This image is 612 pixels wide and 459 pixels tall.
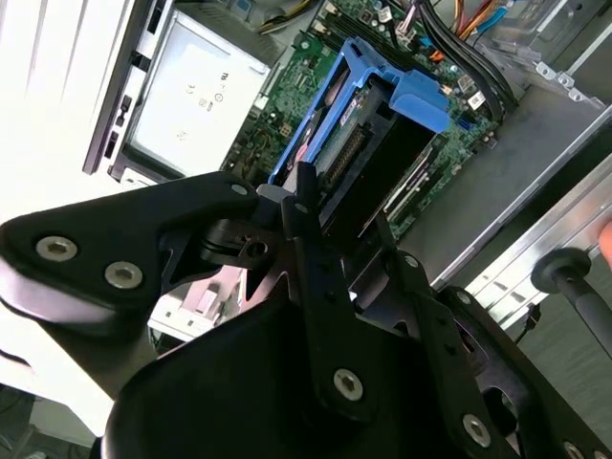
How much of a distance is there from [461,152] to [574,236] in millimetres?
232

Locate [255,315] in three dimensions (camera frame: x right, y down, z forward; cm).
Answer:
(-1.0, 1.9, 8.0)

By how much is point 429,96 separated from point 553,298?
6.345ft

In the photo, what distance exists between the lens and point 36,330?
0.07 metres

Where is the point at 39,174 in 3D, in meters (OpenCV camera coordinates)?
(-0.368, -0.073, 0.519)

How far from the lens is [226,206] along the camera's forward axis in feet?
0.34

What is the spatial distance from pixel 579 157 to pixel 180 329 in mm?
616

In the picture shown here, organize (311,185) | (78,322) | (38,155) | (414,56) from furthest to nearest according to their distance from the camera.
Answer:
1. (38,155)
2. (414,56)
3. (311,185)
4. (78,322)

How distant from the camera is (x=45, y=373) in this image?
0.230ft

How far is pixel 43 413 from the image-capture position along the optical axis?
2071 mm

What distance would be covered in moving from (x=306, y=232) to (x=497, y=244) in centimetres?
29.4

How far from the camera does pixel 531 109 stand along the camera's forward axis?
1.316 ft

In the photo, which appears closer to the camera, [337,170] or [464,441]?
[464,441]

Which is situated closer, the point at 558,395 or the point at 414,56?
the point at 558,395

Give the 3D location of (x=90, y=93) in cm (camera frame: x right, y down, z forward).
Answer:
(-26.3, -16.4, 45.8)

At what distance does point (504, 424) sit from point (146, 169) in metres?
0.31

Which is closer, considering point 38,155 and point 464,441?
point 464,441

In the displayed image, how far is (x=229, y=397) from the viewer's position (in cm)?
6.2

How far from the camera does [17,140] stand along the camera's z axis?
49.4cm

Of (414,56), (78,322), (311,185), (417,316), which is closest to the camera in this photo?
(78,322)

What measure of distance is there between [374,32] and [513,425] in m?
0.39

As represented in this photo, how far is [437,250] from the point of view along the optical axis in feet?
1.38

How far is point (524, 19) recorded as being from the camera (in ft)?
0.99
